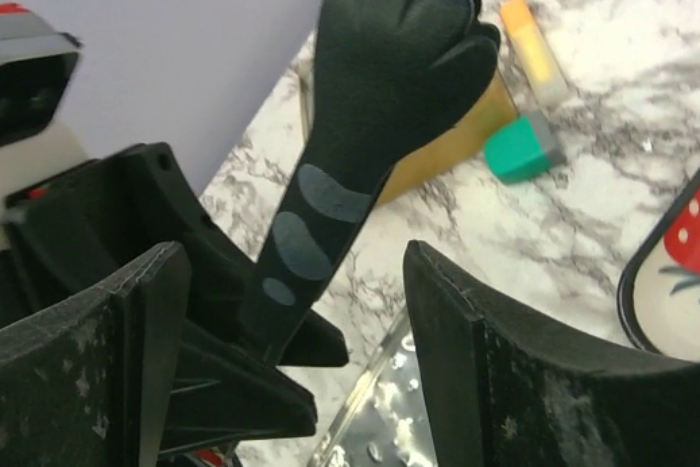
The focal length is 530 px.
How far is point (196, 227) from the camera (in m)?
0.224
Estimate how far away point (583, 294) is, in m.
0.340
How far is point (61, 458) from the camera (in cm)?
7.7
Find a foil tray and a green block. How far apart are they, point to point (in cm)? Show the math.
Foil tray: at (375, 458), depth ~ 38.7 cm
Green block: at (525, 147), depth ~ 39.1 cm
Offset across the image ~ 25.4 cm
Depth offset = 39.1 - 38.7 = 0.4 cm
Total distance = sqrt(offset across the image**2 + depth offset**2) = sqrt(25.4**2 + 0.4**2) = 25.4 cm
